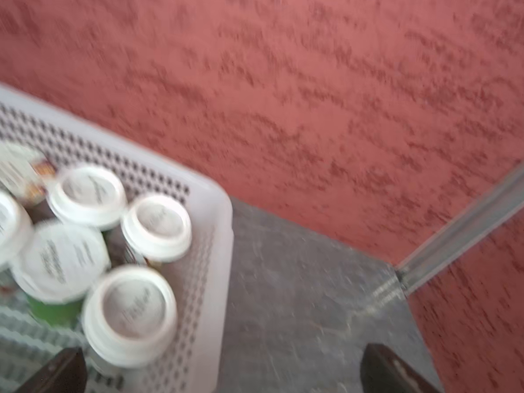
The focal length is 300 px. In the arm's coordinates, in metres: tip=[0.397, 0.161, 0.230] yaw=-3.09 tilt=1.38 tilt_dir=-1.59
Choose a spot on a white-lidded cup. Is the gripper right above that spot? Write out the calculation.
White-lidded cup: pixel (128, 317)
Spot straight below the gripper: below the image
Gap right in the image ≈ -0.028 m
Gap up in the image ≈ 0.085 m
Image right, in the arm's axes = (cos(yaw), sin(yaw)) = (cos(-3.09), sin(-3.09)) = (-0.999, -0.052)
Image up, in the arm's axes = (-sin(yaw), cos(yaw)) = (0.052, -0.999)
Move = gap right × image right + gap up × image up = -0.028 × (-0.999, -0.052) + 0.085 × (0.052, -0.999) = (0.032, -0.083) m
Target = tip + move = (0.397, 0.161) + (0.032, -0.083) = (0.429, 0.078) m
Length of the move = √(0.032² + (-0.083)²) = 0.089 m
Lined up (within 0.02 m)? 0.089 ≥ 0.02, so no
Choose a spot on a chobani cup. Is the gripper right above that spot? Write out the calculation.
Chobani cup: pixel (58, 267)
Spot straight below the gripper: below the image
Gap right in the image ≈ -0.093 m
Gap up in the image ≈ 0.116 m
Image right, in the arm's axes = (cos(yaw), sin(yaw)) = (cos(-3.09), sin(-3.09)) = (-0.999, -0.052)
Image up, in the arm's axes = (-sin(yaw), cos(yaw)) = (0.052, -0.999)
Move = gap right × image right + gap up × image up = -0.093 × (-0.999, -0.052) + 0.116 × (0.052, -0.999) = (0.099, -0.111) m
Target = tip + move = (0.397, 0.161) + (0.099, -0.111) = (0.496, 0.050) m
Length of the move = √(0.099² + (-0.111)²) = 0.149 m
Lined up (within 0.02 m)? 0.149 ≥ 0.02, so no
